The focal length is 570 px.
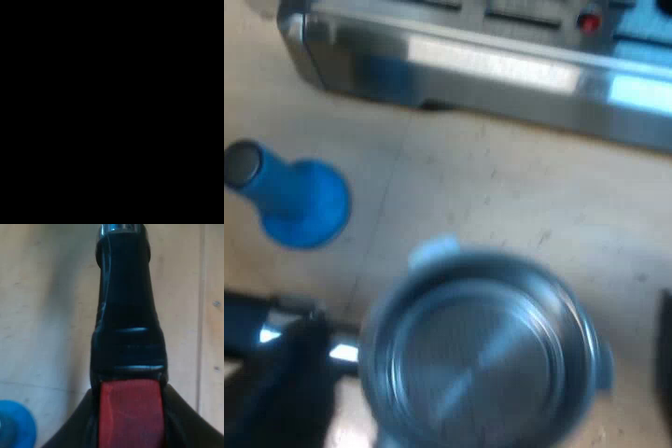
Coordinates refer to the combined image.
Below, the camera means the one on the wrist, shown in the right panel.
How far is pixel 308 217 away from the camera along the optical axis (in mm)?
307

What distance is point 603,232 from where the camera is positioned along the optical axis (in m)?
0.288

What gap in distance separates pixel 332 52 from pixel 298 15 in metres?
0.025

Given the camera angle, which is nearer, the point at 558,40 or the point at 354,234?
the point at 558,40

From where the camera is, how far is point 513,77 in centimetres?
26.4

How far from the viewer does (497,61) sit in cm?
26.6

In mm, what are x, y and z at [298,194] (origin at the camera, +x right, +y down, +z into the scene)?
(-77, -15, 300)

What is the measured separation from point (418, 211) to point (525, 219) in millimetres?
59

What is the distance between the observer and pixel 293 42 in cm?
29.9

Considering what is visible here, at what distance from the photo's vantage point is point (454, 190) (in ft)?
1.029

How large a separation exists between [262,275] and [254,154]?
3.38 inches

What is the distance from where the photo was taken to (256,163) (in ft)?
0.869

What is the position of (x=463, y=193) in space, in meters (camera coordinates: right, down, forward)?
(0.008, -0.017, 0.312)

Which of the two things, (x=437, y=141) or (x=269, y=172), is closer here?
(x=269, y=172)

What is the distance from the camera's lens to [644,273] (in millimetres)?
278

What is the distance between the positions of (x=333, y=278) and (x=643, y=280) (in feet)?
0.536

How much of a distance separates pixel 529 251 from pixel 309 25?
15.9cm

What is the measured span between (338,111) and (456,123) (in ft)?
0.237

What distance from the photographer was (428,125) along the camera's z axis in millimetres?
327

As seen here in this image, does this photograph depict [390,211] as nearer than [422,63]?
No

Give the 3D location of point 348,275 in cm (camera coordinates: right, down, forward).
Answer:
(-5.4, 2.8, 31.4)
